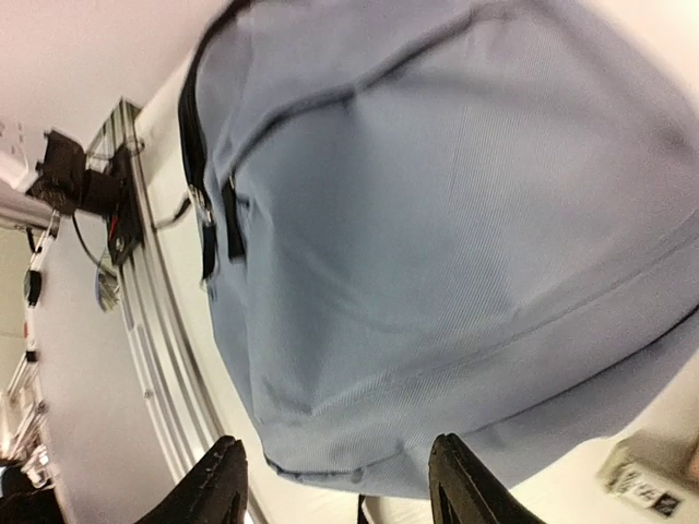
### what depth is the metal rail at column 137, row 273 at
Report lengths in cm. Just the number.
41.9

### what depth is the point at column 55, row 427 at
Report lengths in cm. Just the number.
51.8

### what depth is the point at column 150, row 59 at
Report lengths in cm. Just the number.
48.6

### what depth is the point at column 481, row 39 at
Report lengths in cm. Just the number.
19.5

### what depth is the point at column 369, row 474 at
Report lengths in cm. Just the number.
18.6

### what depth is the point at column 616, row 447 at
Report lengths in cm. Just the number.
17.3

